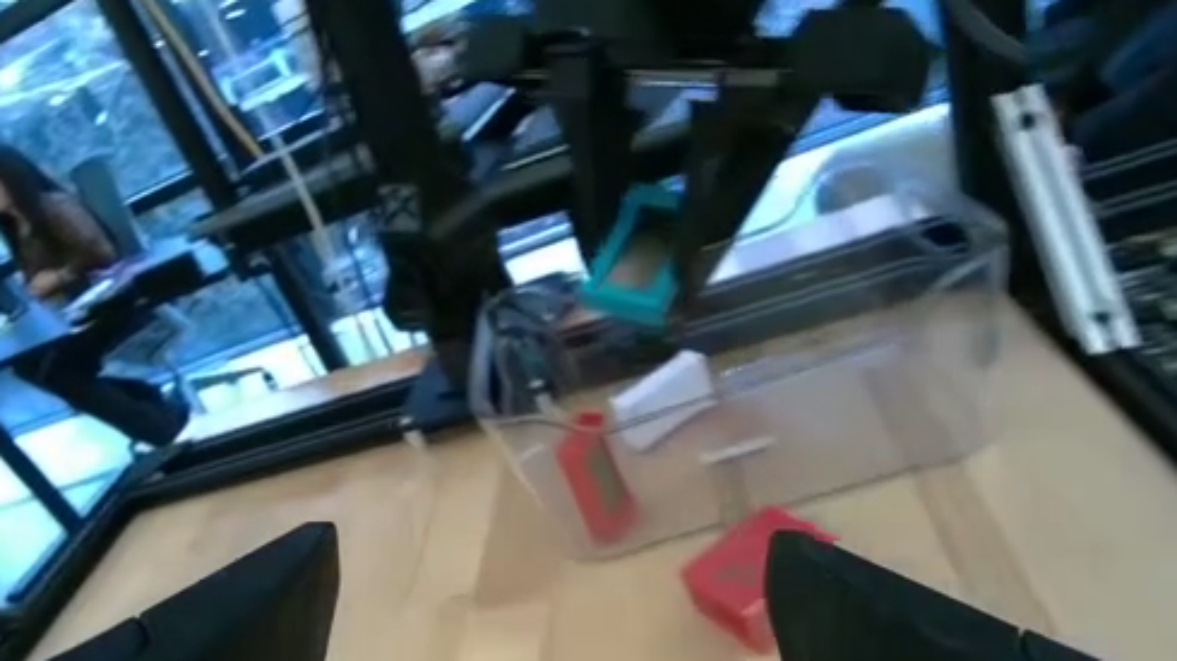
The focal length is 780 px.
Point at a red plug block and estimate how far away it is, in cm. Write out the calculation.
Location: (726, 570)
Edge pixels: (720, 623), (784, 510)
Size in the image = √((784 − 720)² + (623 − 510)²) = 130 px
Actual size ≈ 6.2 cm
Depth = focal length × actual size / size in the image = 780 × 6.2 / 130 = 37.2 cm
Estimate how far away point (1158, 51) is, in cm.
94.4
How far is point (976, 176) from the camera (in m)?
0.45
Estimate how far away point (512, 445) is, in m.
0.40
